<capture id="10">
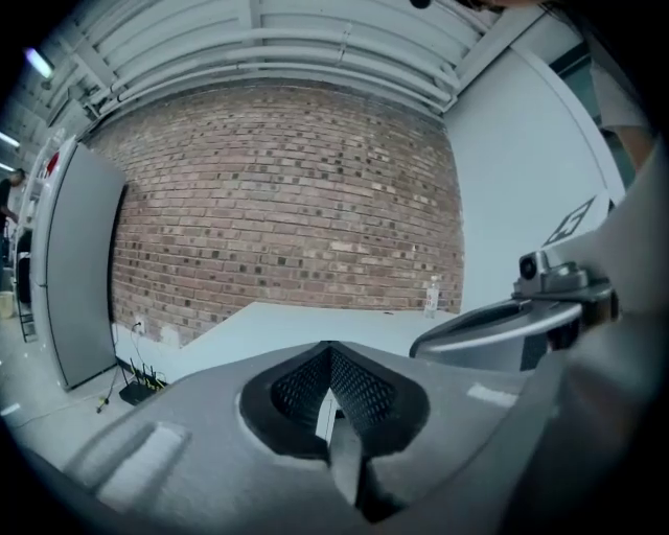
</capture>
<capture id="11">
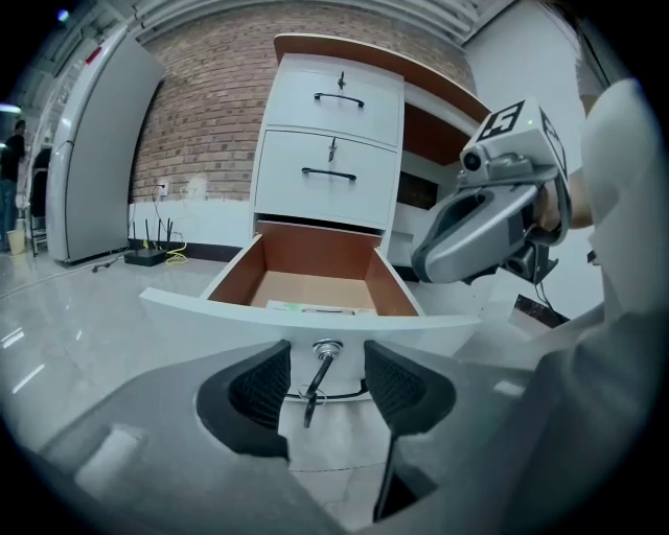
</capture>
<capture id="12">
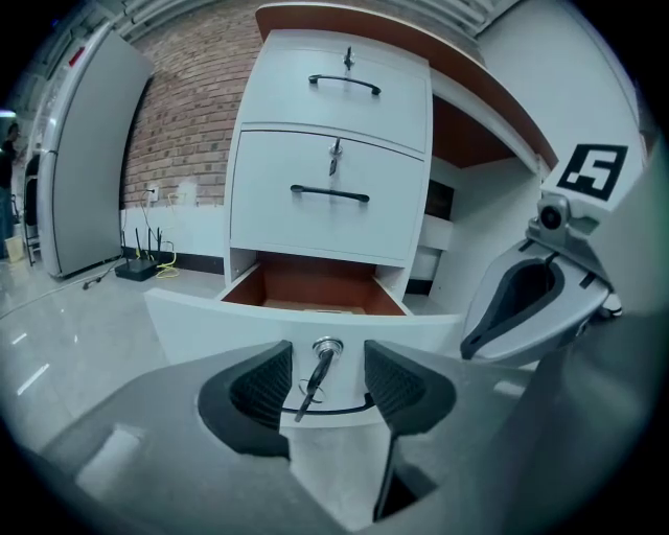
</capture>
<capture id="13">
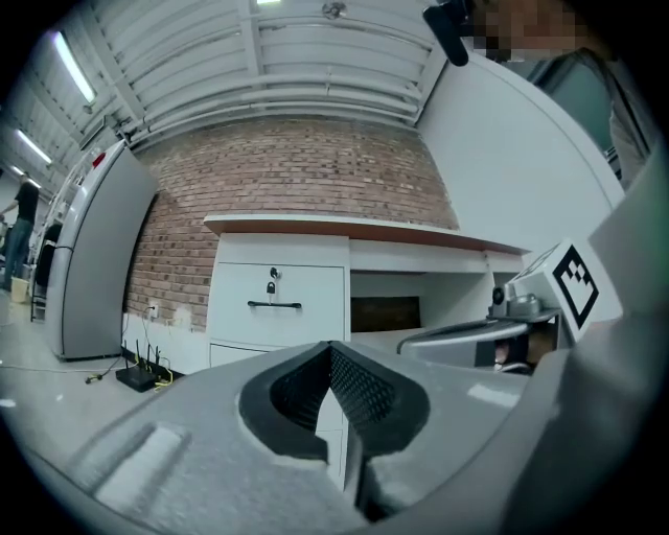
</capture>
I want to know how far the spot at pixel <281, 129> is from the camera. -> roughly 49.7 inches
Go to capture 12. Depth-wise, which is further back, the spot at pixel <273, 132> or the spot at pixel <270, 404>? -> the spot at pixel <273, 132>
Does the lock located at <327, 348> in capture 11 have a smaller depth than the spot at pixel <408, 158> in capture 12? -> yes
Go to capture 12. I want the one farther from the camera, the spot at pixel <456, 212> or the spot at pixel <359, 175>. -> the spot at pixel <456, 212>
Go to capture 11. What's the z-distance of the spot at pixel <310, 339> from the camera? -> roughly 4.0 inches
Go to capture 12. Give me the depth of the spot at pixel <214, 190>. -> roughly 26.4 inches
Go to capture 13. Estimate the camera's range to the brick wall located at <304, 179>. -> roughly 42.9 inches
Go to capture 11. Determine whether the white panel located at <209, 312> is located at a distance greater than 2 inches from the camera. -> yes
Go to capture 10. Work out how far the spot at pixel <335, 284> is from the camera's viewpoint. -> roughly 34.0 inches
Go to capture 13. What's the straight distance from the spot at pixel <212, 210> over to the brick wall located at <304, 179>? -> roughly 28.3 inches
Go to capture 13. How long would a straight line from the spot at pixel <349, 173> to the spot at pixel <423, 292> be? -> roughly 39.6 inches
